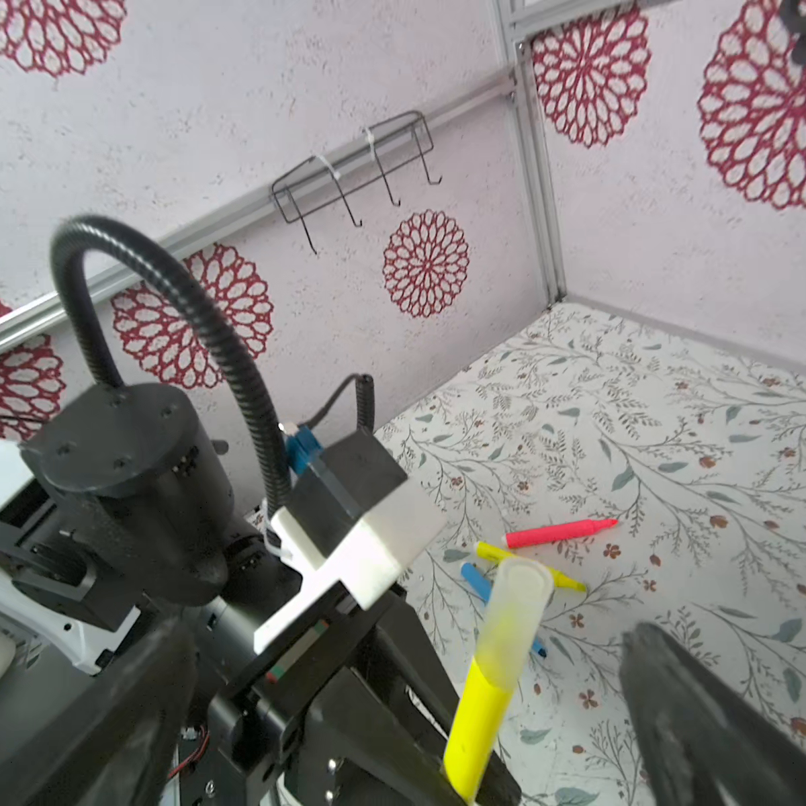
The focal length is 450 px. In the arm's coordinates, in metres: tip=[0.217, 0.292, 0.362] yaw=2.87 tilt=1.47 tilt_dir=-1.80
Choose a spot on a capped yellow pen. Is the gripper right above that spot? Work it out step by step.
Capped yellow pen: pixel (485, 698)
Going straight down, the gripper lands: below the picture
Offset right in the picture ≈ 0.004 m
Offset up in the picture ≈ 0.017 m
Picture right, in the arm's axes = (cos(yaw), sin(yaw)) = (cos(2.87), sin(2.87)) = (-0.963, 0.268)
Picture up, in the arm's axes = (-sin(yaw), cos(yaw)) = (-0.268, -0.963)
Move = offset right × picture right + offset up × picture up = 0.004 × (-0.963, 0.268) + 0.017 × (-0.268, -0.963) = (-0.008, -0.015) m
New position = tip + move = (0.217, 0.292) + (-0.008, -0.015) = (0.209, 0.277) m
Distance to move = √((-0.008)² + (-0.015)²) = 0.017 m
Lined up (within 0.02 m)? 0.017 < 0.02, so yes
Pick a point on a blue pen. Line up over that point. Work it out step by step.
Blue pen: pixel (476, 578)
Going straight down, the gripper lands: below the picture
Offset right in the picture ≈ -0.043 m
Offset up in the picture ≈ 0.249 m
Picture right, in the arm's axes = (cos(yaw), sin(yaw)) = (cos(2.87), sin(2.87)) = (-0.963, 0.268)
Picture up, in the arm's axes = (-sin(yaw), cos(yaw)) = (-0.268, -0.963)
Move = offset right × picture right + offset up × picture up = -0.043 × (-0.963, 0.268) + 0.249 × (-0.268, -0.963) = (-0.025, -0.251) m
New position = tip + move = (0.217, 0.292) + (-0.025, -0.251) = (0.192, 0.041) m
Distance to move = √((-0.025)² + (-0.251)²) = 0.252 m
Lined up to begin with (within 0.02 m)? 0.252 ≥ 0.02, so no
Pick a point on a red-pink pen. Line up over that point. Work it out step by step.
Red-pink pen: pixel (561, 532)
Going straight down, the gripper lands: below the picture
Offset right in the picture ≈ 0.055 m
Offset up in the picture ≈ 0.279 m
Picture right, in the arm's axes = (cos(yaw), sin(yaw)) = (cos(2.87), sin(2.87)) = (-0.963, 0.268)
Picture up, in the arm's axes = (-sin(yaw), cos(yaw)) = (-0.268, -0.963)
Move = offset right × picture right + offset up × picture up = 0.055 × (-0.963, 0.268) + 0.279 × (-0.268, -0.963) = (-0.128, -0.254) m
New position = tip + move = (0.217, 0.292) + (-0.128, -0.254) = (0.089, 0.038) m
Distance to move = √((-0.128)² + (-0.254)²) = 0.284 m
Lined up to begin with (within 0.02 m)? 0.284 ≥ 0.02, so no
